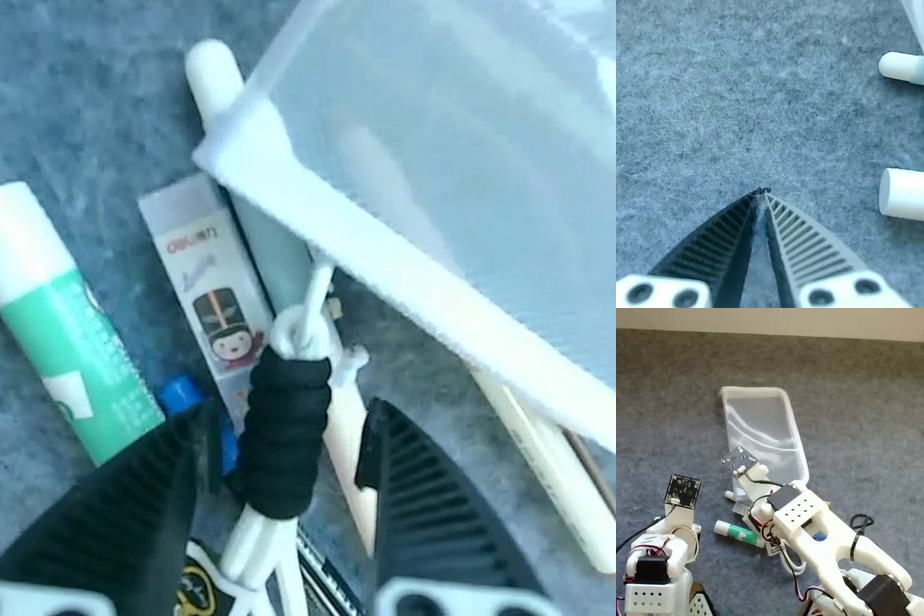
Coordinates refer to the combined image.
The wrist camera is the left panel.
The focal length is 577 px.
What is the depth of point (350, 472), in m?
0.14
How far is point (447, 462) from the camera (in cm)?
10.6
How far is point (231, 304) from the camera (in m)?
0.12
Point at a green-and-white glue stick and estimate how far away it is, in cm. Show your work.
Pixel: (57, 321)
Edge pixels: (17, 341), (93, 295)
Size in the image = √((93 - 17)² + (341 - 295)²) = 89 px
True size ≈ 1.8 cm
Depth = focal length × true size / size in the image = 577 × 1.8 / 89 = 11.7 cm
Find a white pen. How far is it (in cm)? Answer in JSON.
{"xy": [555, 473], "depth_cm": 13.7}
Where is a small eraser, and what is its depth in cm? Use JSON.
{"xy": [209, 302], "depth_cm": 12.2}
